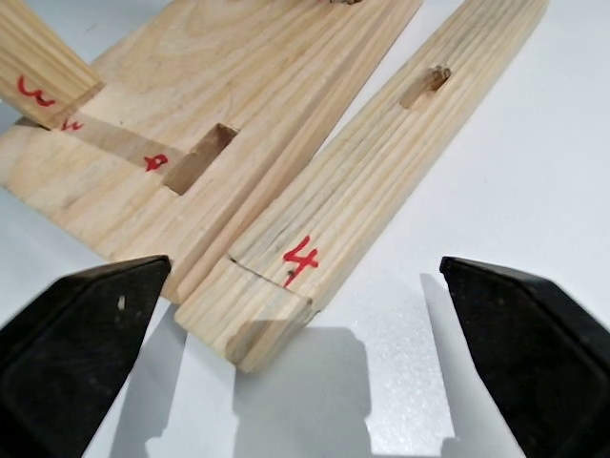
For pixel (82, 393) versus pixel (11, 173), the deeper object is pixel (11, 173).
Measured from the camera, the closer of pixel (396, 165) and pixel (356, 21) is pixel (396, 165).
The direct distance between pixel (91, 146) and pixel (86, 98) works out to 0.041 m.
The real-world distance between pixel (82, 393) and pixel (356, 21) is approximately 0.200 m.
